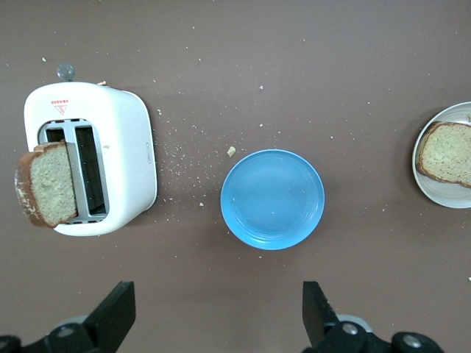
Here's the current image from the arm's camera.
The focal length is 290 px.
Which of the two, the blue plate seen at (272, 193) or the top bread slice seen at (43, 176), is farther from the gripper's fingertips right now? The blue plate.
The blue plate seen at (272, 193) stays where it is. Does the toaster need to be moved left or right to reach it? Right.
Does pushing the gripper 16 cm ahead make its fingertips undershoot the toaster? Yep.
